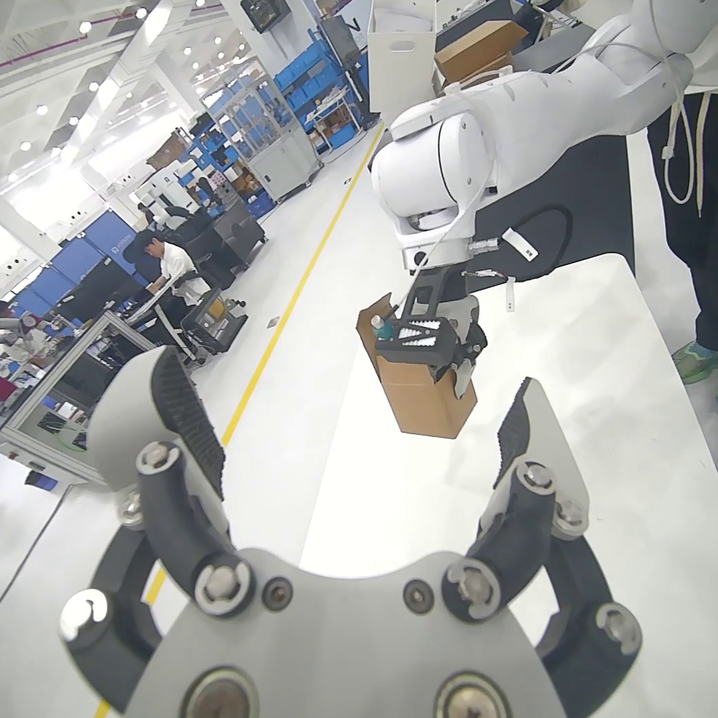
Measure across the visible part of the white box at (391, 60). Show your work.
Actual size ≈ 19.6 cm
Edges: (368, 60), (433, 60)
Size in the image = 433 − 368 = 65 px
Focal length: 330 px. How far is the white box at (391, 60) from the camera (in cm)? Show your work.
Depth = focal length × actual size ÷ size in the image = 330 × 19.6 ÷ 65 = 99.5 cm
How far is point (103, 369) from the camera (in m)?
3.097
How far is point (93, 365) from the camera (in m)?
3.037
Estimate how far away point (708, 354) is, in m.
0.925
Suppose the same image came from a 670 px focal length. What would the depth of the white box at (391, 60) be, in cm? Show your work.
Depth = focal length × actual size ÷ size in the image = 670 × 19.6 ÷ 65 = 202.0 cm
